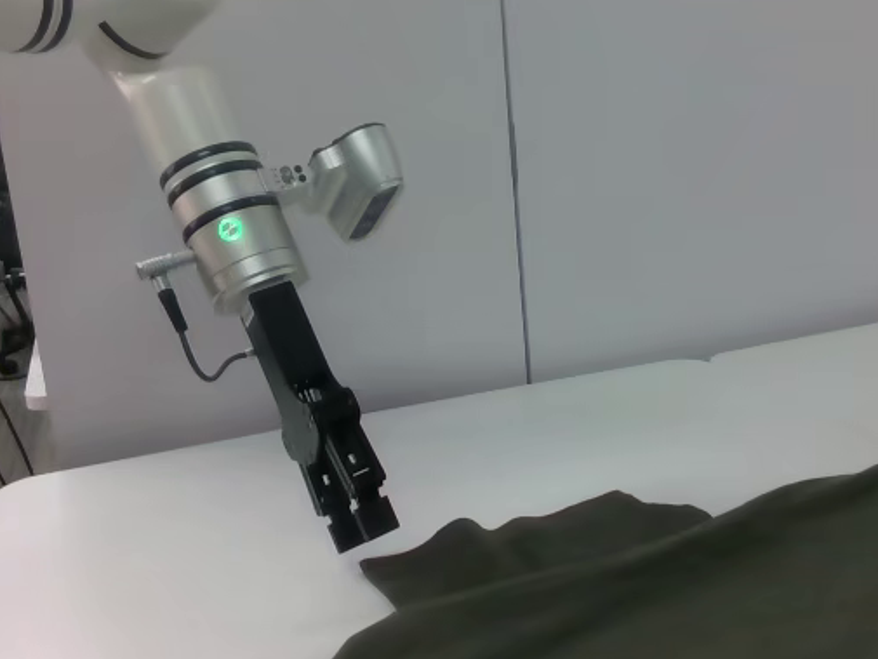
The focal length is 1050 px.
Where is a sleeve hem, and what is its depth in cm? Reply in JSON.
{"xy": [414, 559], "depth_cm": 61.8}
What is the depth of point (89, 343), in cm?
84.7
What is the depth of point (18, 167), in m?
0.80
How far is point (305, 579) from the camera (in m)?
0.61
